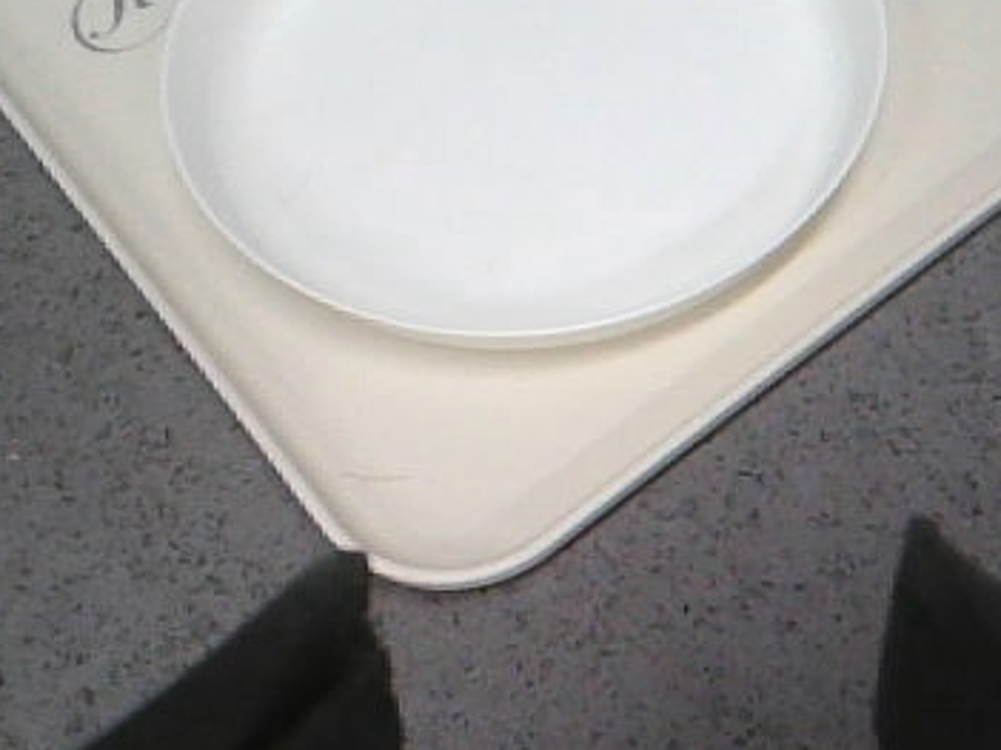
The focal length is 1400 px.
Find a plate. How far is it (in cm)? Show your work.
Position in the image: (537, 58)
Endpoints: (166, 71), (882, 71)
Apparent span = 882 - 166 = 716 px
Real span ≈ 18.2 cm
Distance = focal length · real span / apparent span = 1400 · 18.2 / 716 = 35.6 cm
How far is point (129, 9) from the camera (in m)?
0.39
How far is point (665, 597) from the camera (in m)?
0.29
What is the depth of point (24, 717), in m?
0.29
